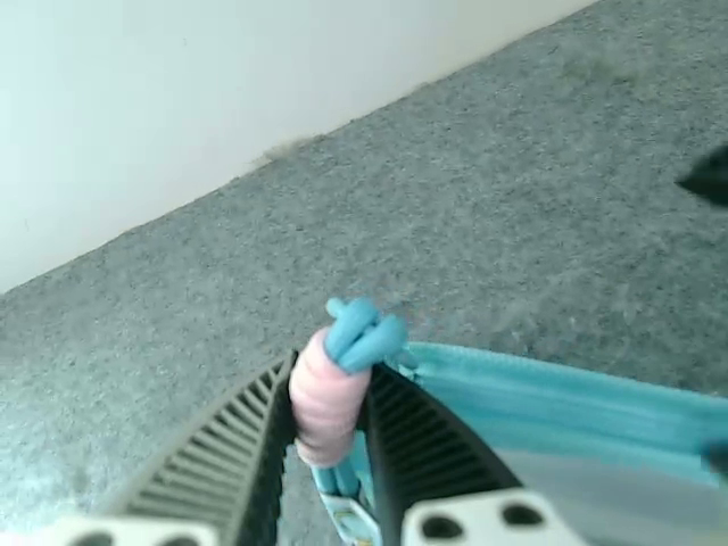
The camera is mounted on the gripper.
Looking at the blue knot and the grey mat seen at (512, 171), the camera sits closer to the blue knot.
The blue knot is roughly 14 mm across.
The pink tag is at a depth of 97 mm.
